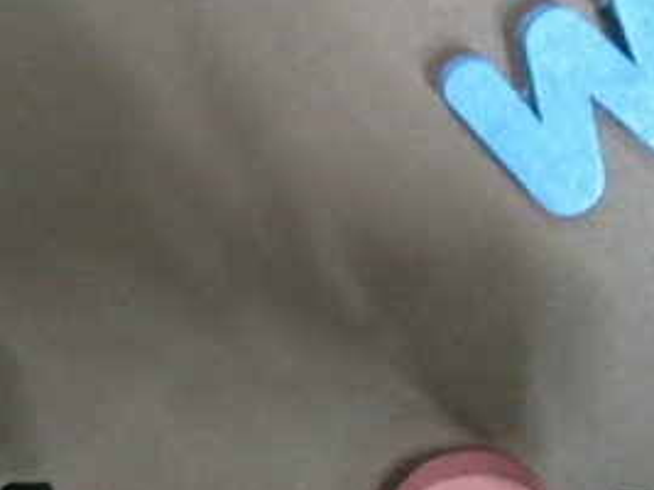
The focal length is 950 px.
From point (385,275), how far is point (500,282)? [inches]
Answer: ~0.8 in
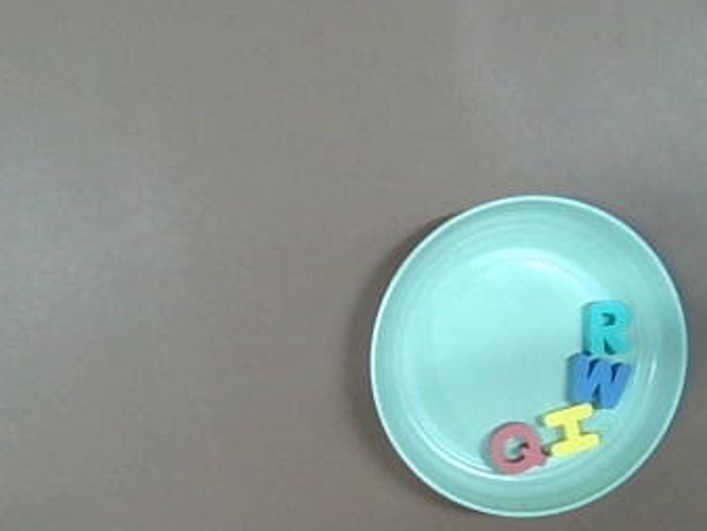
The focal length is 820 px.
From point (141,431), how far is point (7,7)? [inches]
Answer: ~10.3 in
